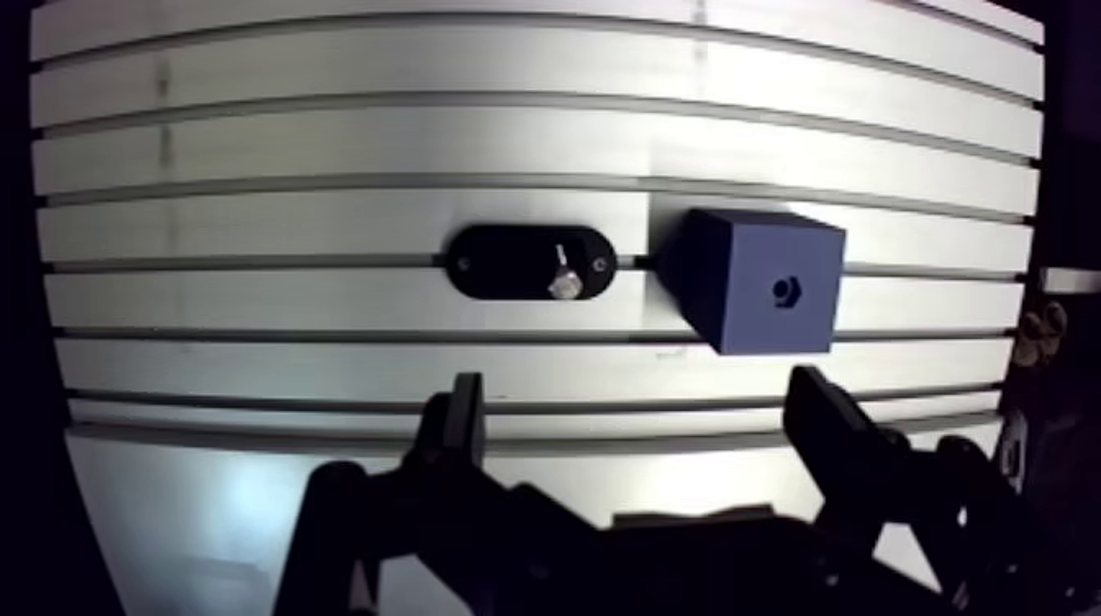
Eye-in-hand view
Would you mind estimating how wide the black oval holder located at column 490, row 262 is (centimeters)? 4.4 centimeters
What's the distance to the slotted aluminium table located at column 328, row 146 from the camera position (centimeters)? 36.2 centimeters
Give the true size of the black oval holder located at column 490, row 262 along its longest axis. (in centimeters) 10.8 centimeters
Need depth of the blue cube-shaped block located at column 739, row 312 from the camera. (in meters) 0.335 meters
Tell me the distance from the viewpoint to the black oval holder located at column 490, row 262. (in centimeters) 37.3 centimeters
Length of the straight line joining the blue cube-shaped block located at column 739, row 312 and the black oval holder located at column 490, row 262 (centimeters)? 14.7 centimeters
